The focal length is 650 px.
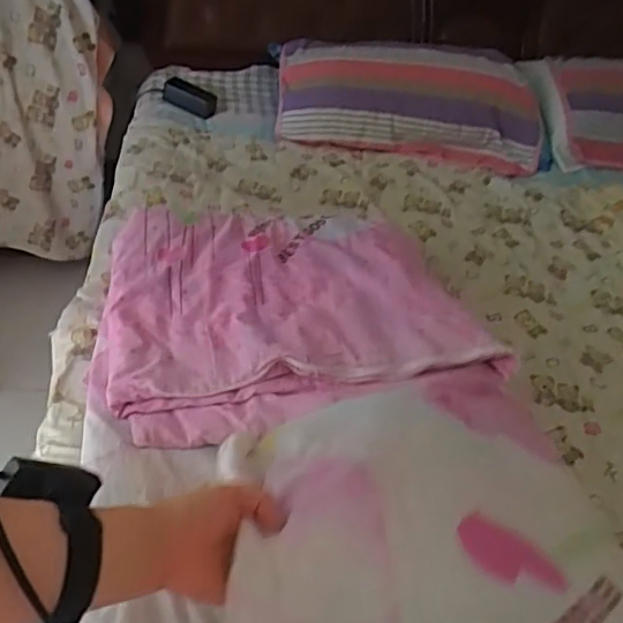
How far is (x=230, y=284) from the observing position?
3.278 ft

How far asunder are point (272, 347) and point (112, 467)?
256 millimetres

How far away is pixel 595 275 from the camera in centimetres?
132.5

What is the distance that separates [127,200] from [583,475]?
951 mm

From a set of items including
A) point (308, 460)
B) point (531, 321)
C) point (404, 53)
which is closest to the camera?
point (308, 460)

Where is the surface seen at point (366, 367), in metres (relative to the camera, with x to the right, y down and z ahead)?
(0.076, 0.077, 0.893)

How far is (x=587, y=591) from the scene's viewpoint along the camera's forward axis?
48.5cm

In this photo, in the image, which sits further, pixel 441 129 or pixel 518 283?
pixel 441 129

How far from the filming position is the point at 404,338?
930mm

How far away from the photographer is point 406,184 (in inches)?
60.92

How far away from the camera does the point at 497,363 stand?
91.8cm

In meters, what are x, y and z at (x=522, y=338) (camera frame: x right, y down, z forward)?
(0.367, 0.047, 1.126)

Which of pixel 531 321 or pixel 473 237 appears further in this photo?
pixel 473 237

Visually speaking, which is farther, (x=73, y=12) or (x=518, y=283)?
(x=73, y=12)

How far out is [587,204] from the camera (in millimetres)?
1538

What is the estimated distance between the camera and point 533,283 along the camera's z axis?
1.275 m

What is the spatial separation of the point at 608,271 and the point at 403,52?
34.15 inches

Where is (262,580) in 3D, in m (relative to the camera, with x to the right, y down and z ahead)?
(-0.034, 0.189, 0.452)

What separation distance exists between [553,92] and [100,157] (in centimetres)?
120.9

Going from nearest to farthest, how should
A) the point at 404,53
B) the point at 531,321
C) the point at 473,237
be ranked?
the point at 531,321 → the point at 473,237 → the point at 404,53

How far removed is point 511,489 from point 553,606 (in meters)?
0.135

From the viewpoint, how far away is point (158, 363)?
2.930 feet

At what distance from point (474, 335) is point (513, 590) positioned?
0.534 meters
